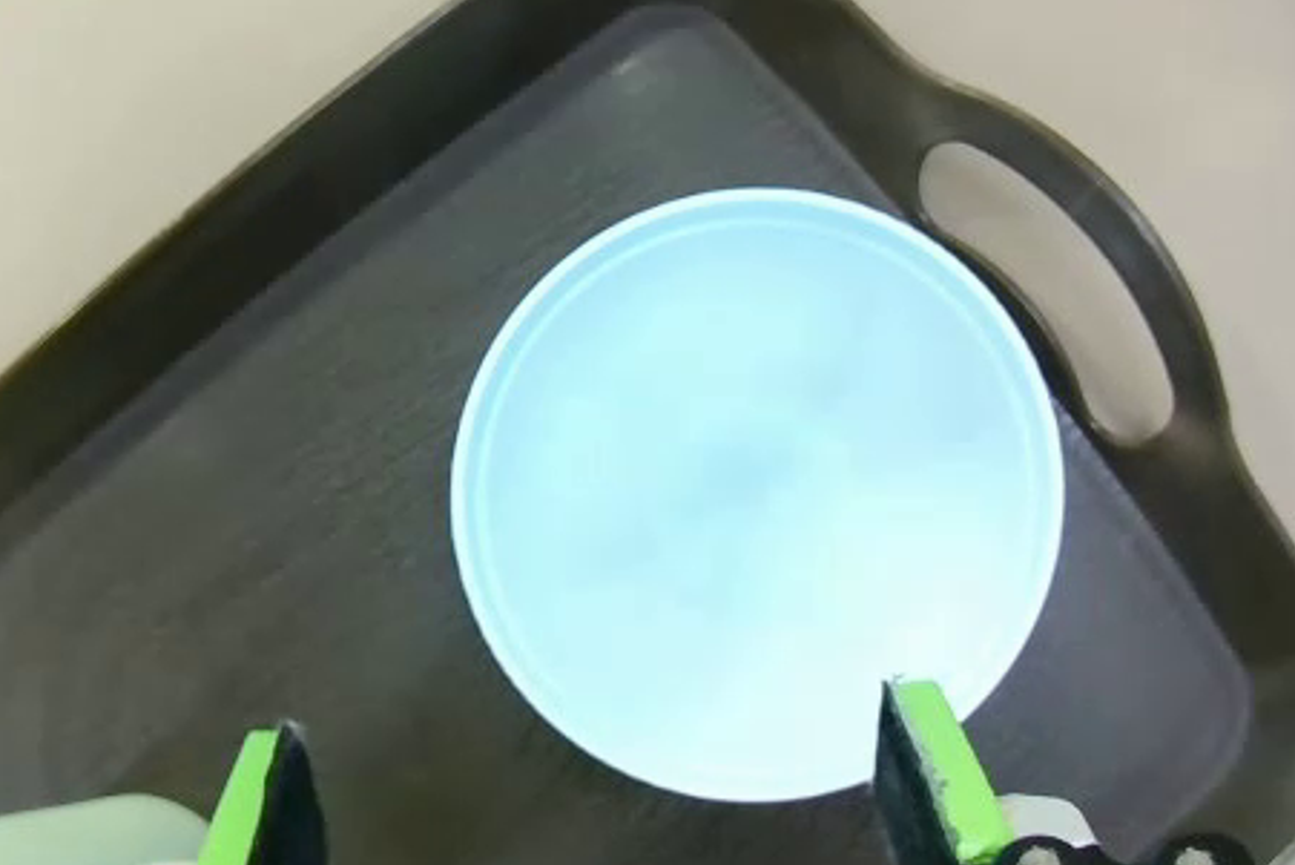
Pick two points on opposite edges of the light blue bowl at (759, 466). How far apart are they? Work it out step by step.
Real size ≈ 11.3 cm
Edges: (498, 656), (1014, 327)
Size in the image = √((1014 - 498)² + (656 - 327)²) = 612 px
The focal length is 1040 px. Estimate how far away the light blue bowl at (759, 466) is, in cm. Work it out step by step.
Depth = focal length × real size / size in the image = 1040 × 11.3 / 612 = 19.2 cm
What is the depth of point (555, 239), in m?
0.257
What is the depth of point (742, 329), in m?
0.190
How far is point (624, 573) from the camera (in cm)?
18.5
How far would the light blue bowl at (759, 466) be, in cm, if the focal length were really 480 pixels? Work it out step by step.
Depth = focal length × real size / size in the image = 480 × 11.3 / 612 = 8.9 cm
